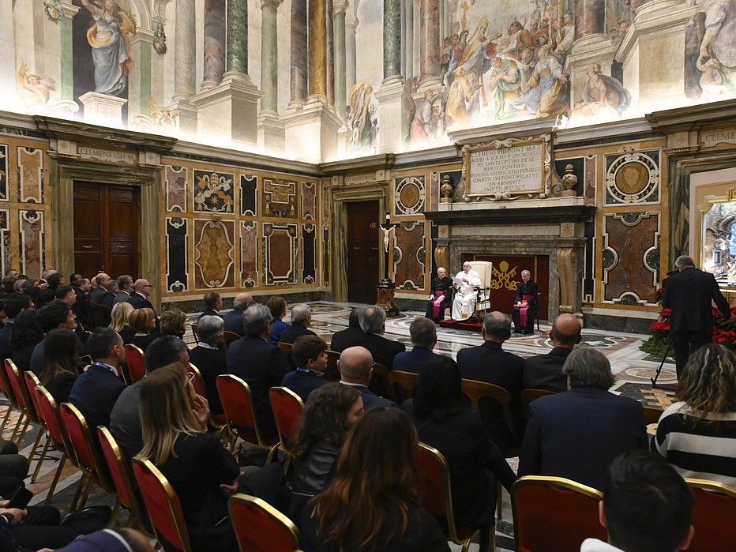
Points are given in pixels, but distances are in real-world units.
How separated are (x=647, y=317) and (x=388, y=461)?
9.27 m

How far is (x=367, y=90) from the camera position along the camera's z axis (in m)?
13.9

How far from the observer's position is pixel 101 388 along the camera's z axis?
3.14 m

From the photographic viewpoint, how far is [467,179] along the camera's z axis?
37.7 ft

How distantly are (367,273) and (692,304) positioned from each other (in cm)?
926

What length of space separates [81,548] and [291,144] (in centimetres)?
1434

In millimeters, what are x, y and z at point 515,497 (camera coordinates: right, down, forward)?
(539, 809, 1912)

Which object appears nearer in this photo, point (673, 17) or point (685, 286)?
point (685, 286)

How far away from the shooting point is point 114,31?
36.7 feet

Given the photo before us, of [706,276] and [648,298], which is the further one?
[648,298]

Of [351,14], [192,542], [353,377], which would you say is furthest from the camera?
[351,14]

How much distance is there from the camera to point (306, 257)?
1436 centimetres

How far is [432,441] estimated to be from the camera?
2.35 meters

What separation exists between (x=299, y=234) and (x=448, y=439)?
1218 cm

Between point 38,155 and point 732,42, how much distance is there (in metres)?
12.2

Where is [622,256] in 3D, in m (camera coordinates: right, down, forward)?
(4.71, -0.37, 9.60)

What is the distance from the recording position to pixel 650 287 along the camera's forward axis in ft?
30.5

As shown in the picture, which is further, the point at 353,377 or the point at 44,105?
the point at 44,105

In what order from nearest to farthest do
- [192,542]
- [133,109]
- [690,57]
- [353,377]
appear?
1. [192,542]
2. [353,377]
3. [690,57]
4. [133,109]

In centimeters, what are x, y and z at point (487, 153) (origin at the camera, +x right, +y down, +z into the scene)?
(256, -261, 1116)

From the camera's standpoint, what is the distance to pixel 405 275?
1292cm

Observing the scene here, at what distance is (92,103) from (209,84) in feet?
8.77

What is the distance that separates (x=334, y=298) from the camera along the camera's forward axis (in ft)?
48.0
